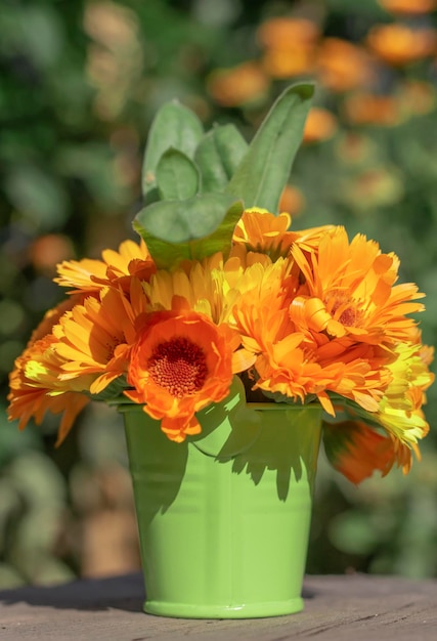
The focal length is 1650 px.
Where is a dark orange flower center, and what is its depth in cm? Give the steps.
Pixel: (178, 367)
Opposite edges: (157, 346), (201, 388)
Apparent size = √((201 − 157)² + (388 − 346)²) = 61 px
Physical size ≈ 2.3 cm
Distance from the camera = focal length × physical size / apparent size = 1650 × 2.3 / 61 = 62.2 cm
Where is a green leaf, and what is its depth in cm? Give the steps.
Pixel: (272, 151)
Opposite edges: (247, 206), (303, 84)
Apparent size = √((303 − 247)² + (206 − 84)²) = 134 px
Physical size ≈ 5.6 cm
Distance from the camera = focal length × physical size / apparent size = 1650 × 5.6 / 134 = 69.0 cm
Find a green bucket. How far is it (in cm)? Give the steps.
Pixel: (225, 509)
Opposite edges: (207, 617), (239, 382)
Apparent size = √((239 − 207)² + (617 − 382)²) = 237 px
Physical size ≈ 9.3 cm
Distance from the camera = focal length × physical size / apparent size = 1650 × 9.3 / 237 = 64.7 cm
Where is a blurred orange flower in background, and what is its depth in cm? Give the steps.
Pixel: (238, 84)
Opposite edges: (208, 89), (269, 80)
Apparent size = √((269 − 208)² + (89 − 80)²) = 62 px
Physical size ≈ 4.6 cm
Distance from the camera = focal length × physical size / apparent size = 1650 × 4.6 / 62 = 122.4 cm
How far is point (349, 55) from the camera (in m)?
1.21
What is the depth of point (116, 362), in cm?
61.4
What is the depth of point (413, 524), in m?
1.08
